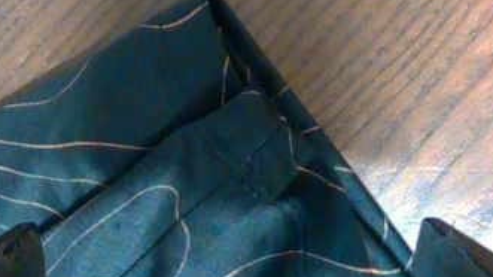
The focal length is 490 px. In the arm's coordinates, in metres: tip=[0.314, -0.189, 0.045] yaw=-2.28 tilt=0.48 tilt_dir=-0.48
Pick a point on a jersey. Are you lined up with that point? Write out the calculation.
Jersey: pixel (216, 161)
Going straight down, the gripper lands at: (242, 213)
Error right in the image ≈ -0.007 m
Error up in the image ≈ 0.015 m
Image right, in the arm's axes = (cos(yaw), sin(yaw)) = (cos(-2.28), sin(-2.28)) = (-0.651, -0.759)
Image up, in the arm's axes = (-sin(yaw), cos(yaw)) = (0.759, -0.651)
Move = error right × image right + error up × image up = -0.007 × (-0.651, -0.759) + 0.015 × (0.759, -0.651) = (0.016, -0.004) m
New position = tip + move = (0.314, -0.189) + (0.016, -0.004) = (0.330, -0.193) m
Length of the move = √(0.016² + (-0.004)²) = 0.016 m
Lined up (within 0.02 m)? 0.016 < 0.02, so yes
